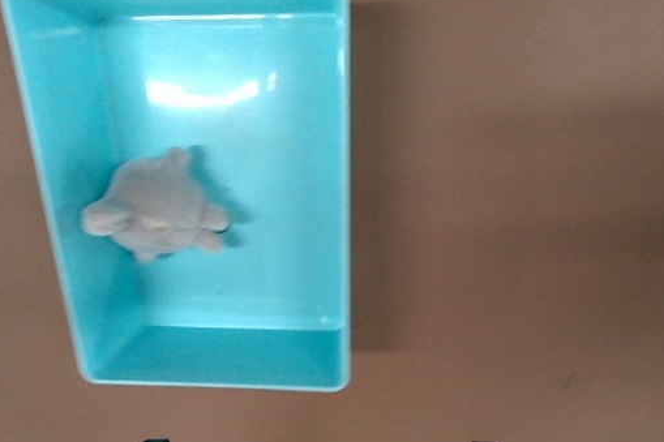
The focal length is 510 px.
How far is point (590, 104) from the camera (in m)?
0.45
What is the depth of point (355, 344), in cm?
54.2
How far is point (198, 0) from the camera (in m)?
0.39
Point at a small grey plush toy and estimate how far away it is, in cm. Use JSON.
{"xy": [155, 211], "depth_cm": 43.0}
